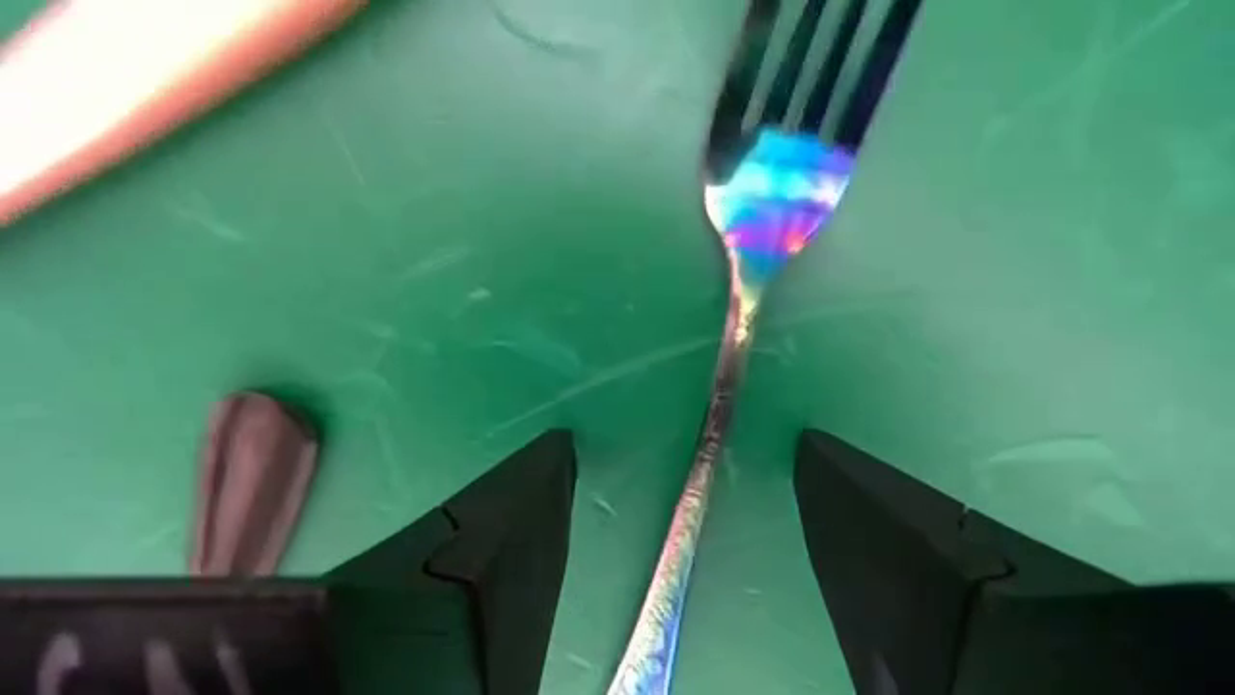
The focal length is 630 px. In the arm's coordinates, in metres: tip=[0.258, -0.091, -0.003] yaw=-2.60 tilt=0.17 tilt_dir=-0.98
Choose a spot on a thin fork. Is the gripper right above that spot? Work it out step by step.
Thin fork: pixel (724, 387)
Where the gripper would land: (676, 448)
Error right in the image ≈ 0.008 m
Error up in the image ≈ 0.011 m
Image right, in the arm's axes = (cos(yaw), sin(yaw)) = (cos(-2.60), sin(-2.60)) = (-0.857, -0.516)
Image up, in the arm's axes = (-sin(yaw), cos(yaw)) = (0.516, -0.857)
Move = error right * image right + error up * image up = 0.008 * (-0.857, -0.516) + 0.011 * (0.516, -0.857) = (-0.001, -0.014) m
Target = tip + move = (0.258, -0.091) + (-0.001, -0.014) = (0.257, -0.105) m
Distance to move = sqrt((-0.001)^2 + (-0.014)^2) = 0.014 m
Lined up (within 0.02 m)? 0.014 < 0.02, so yes
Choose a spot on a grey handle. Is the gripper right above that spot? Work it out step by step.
Grey handle: pixel (246, 479)
Where the gripper would land: (676, 448)
Error right in the image ≈ -0.077 m
Error up in the image ≈ -0.005 m
Image right, in the arm's axes = (cos(yaw), sin(yaw)) = (cos(-2.60), sin(-2.60)) = (-0.857, -0.516)
Image up, in the arm's axes = (-sin(yaw), cos(yaw)) = (0.516, -0.857)
Move = error right * image right + error up * image up = -0.077 * (-0.857, -0.516) + (-0.005) * (0.516, -0.857) = (0.063, 0.044) m
Target = tip + move = (0.258, -0.091) + (0.063, 0.044) = (0.321, -0.047) m
Distance to move = sqrt(0.063^2 + 0.044^2) = 0.077 m
Lined up (within 0.02 m)? 0.077 >= 0.02, so no
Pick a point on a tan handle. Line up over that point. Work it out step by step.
Tan handle: pixel (157, 87)
Where the gripper would land: (676, 448)
Error right in the image ≈ -0.081 m
Error up in the image ≈ 0.060 m
Image right, in the arm's axes = (cos(yaw), sin(yaw)) = (cos(-2.60), sin(-2.60)) = (-0.857, -0.516)
Image up, in the arm's axes = (-sin(yaw), cos(yaw)) = (0.516, -0.857)
Move = error right * image right + error up * image up = -0.081 * (-0.857, -0.516) + 0.060 * (0.516, -0.857) = (0.100, -0.010) m
Target = tip + move = (0.258, -0.091) + (0.100, -0.010) = (0.358, -0.101) m
Distance to move = sqrt(0.100^2 + (-0.010)^2) = 0.100 m
Lined up already (within 0.02 m)? 0.100 >= 0.02, so no
